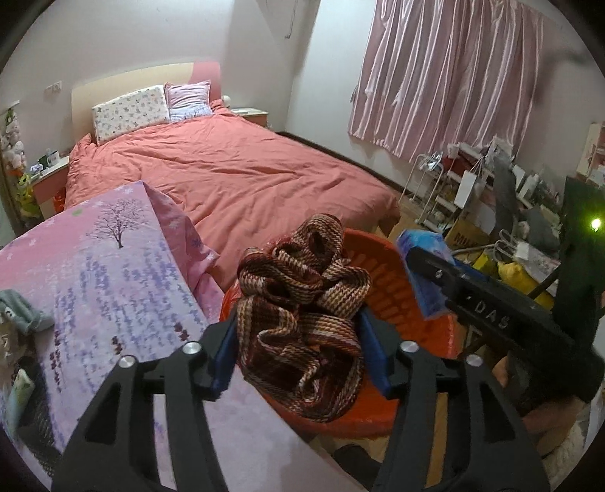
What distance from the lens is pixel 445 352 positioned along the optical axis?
21.2 centimetres

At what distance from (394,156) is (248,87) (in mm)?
1774

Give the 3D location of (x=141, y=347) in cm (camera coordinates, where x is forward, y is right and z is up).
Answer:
(15.5, -14.0, -8.8)

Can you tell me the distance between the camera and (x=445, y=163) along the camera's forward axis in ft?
4.783

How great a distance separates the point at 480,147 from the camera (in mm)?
1388

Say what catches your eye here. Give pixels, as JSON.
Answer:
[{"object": "counter", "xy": [94, 273]}]

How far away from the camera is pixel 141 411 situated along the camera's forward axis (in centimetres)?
4.5

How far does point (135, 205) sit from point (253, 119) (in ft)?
7.139

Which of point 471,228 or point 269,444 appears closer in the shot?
point 269,444

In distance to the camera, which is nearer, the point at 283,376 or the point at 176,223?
the point at 283,376

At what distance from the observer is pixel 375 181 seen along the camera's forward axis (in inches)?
44.28

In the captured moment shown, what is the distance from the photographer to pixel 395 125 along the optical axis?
1.906m

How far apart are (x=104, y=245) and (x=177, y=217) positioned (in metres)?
0.220

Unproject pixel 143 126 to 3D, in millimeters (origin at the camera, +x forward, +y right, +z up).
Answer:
(1337, -1243, 947)

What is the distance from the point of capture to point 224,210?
0.735 meters

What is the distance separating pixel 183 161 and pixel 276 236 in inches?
29.20

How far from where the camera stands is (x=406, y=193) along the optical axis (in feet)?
7.050

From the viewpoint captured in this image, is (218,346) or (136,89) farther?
(136,89)
